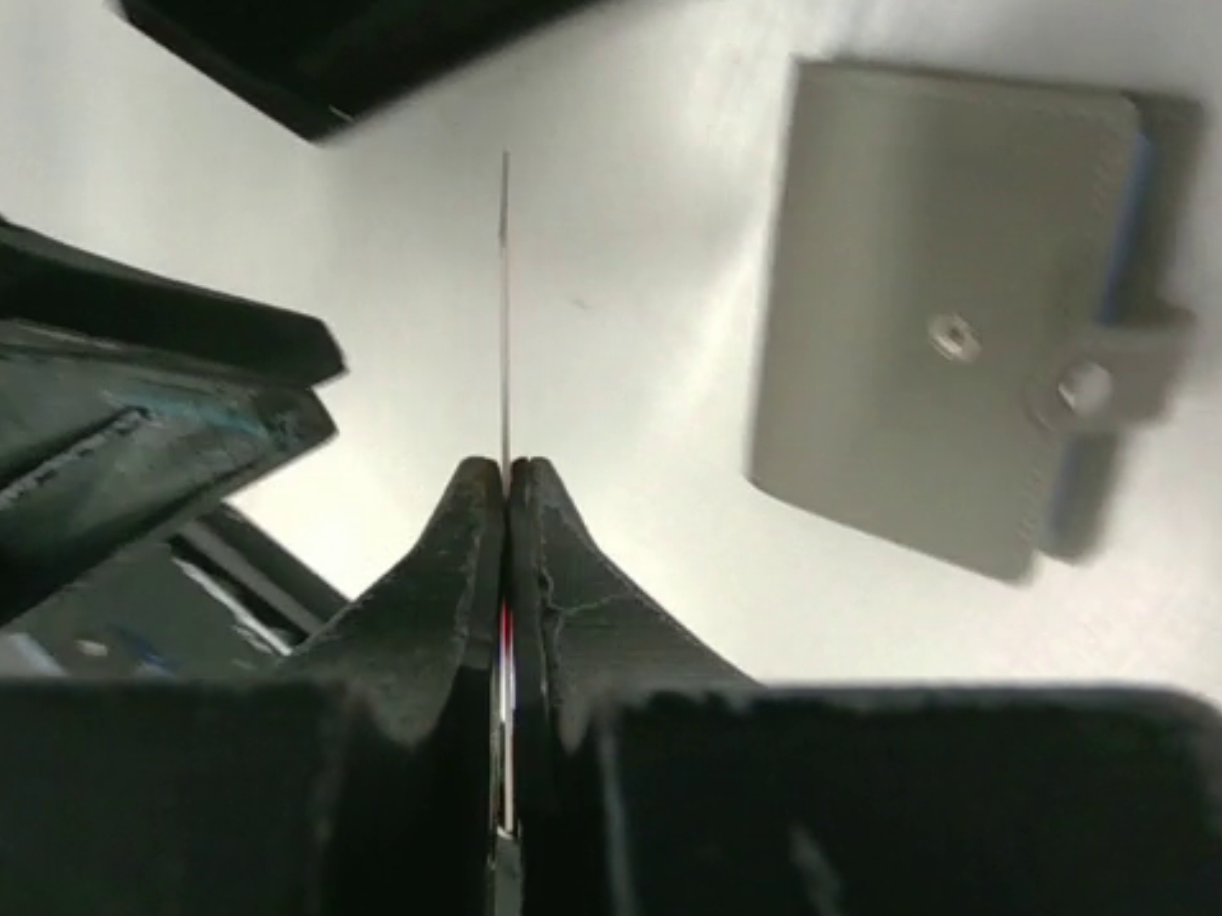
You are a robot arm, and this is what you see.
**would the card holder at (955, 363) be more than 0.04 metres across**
yes

